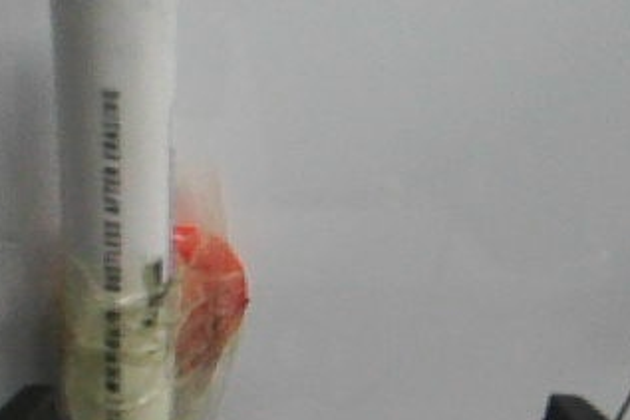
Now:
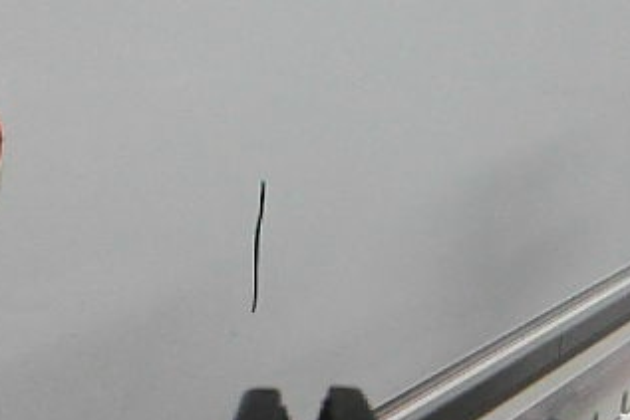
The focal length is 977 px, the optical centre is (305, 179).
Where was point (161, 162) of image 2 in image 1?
[497, 329]
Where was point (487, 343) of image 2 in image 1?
out of view
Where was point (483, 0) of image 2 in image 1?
out of view
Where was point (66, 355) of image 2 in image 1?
out of view
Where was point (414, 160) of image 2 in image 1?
out of view
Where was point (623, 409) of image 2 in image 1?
out of view
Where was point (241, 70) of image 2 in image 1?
out of view
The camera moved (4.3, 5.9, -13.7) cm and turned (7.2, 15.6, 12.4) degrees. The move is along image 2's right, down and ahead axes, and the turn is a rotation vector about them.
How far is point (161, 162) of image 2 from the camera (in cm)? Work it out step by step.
In image 1: (497, 329)
Lens distortion: small
Corrected for the turn = (497, 329) rotated by (-7.2, -15.6, -12.4) degrees = (273, 436)
Shift in y = 436 − 162 = 274 px
Pixels from centre = 436 − 179 = 257 px
Depth = (focal length × move down − pixels from centre × move ahead) ÷ shift = (977 × 5.9 − 257 × (-13.7)) ÷ 274 = (5764.3 − (-3520.9)) ÷ 274 = 9285.2 ÷ 274 = 33.9 cm
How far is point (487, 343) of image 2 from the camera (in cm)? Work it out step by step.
In image 1: out of view, so can't triangulate
Depth by eye ≈ 53.3 cm
